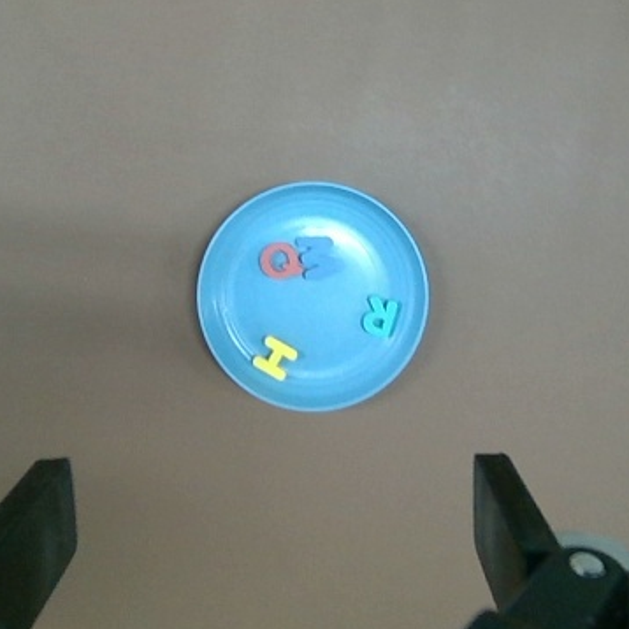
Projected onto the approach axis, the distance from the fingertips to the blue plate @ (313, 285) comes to 0.431 meters.
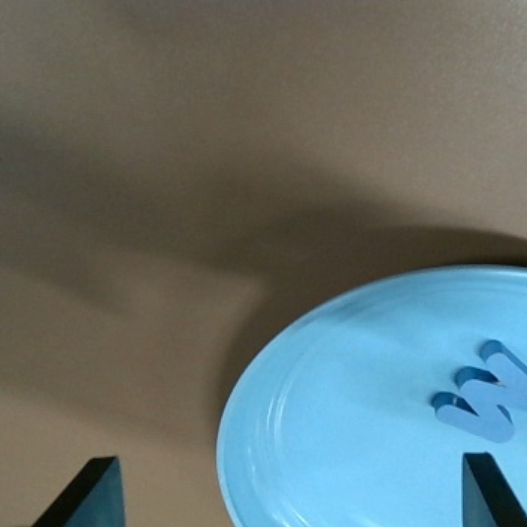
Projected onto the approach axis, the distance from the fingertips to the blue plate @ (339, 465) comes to 0.080 meters.
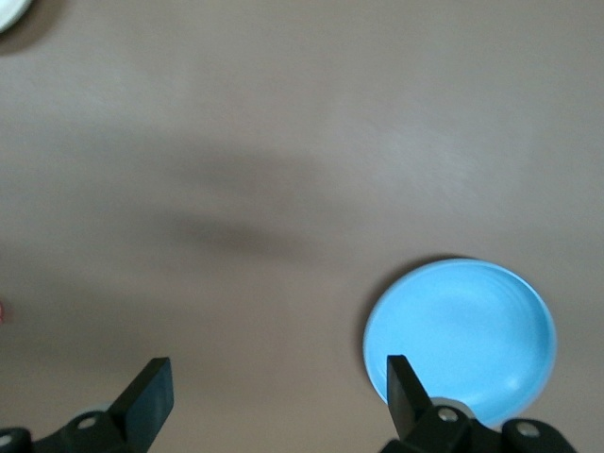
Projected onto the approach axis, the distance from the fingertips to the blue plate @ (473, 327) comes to 0.226 meters.
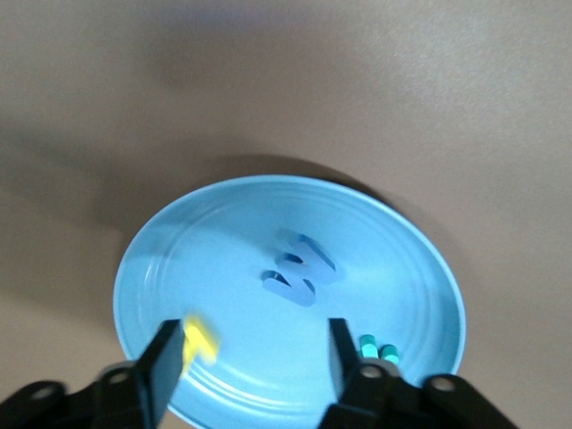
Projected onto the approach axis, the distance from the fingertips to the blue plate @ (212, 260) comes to 0.060 meters.
